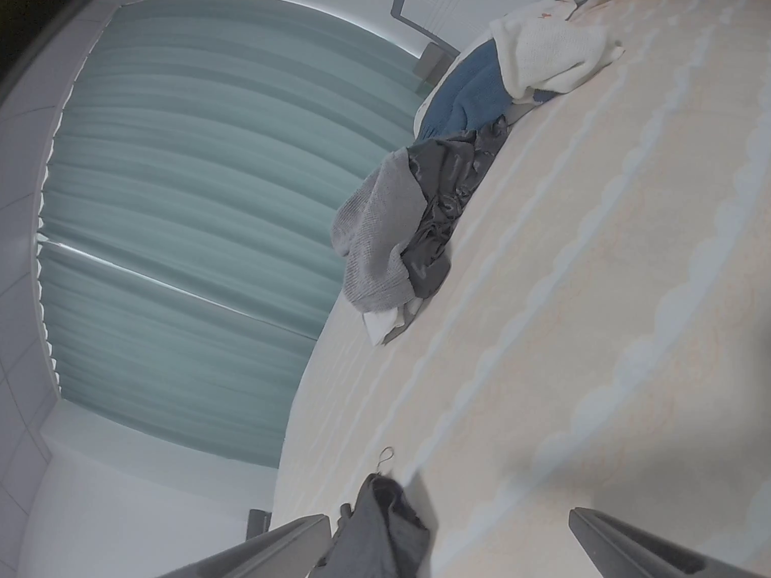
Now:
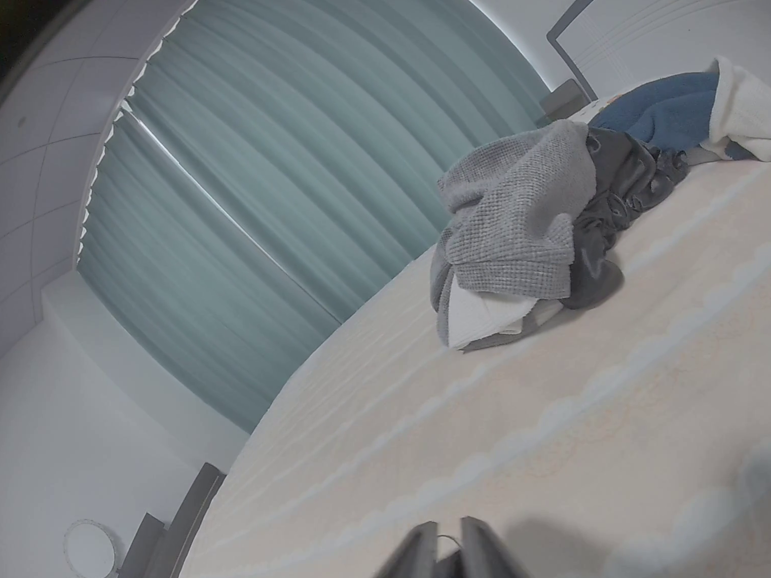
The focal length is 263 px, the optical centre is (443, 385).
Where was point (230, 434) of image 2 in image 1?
[260, 475]
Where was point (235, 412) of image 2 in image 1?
[256, 454]
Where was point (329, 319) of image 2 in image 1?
[306, 340]
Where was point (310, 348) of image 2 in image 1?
[300, 372]
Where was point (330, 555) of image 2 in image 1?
[347, 493]
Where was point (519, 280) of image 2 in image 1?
[380, 303]
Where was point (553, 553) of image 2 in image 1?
[418, 434]
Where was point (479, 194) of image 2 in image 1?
[348, 251]
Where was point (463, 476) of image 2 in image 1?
[389, 416]
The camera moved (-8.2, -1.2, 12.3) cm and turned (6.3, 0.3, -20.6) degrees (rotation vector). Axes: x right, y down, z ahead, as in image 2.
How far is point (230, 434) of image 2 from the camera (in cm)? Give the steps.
Same point in image 1: (260, 475)
Lens distortion: too large to triangulate
Estimated depth ≈ 199.4 cm
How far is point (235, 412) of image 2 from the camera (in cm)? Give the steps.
Same point in image 1: (256, 454)
Lens distortion: too large to triangulate
Estimated depth ≈ 199.1 cm
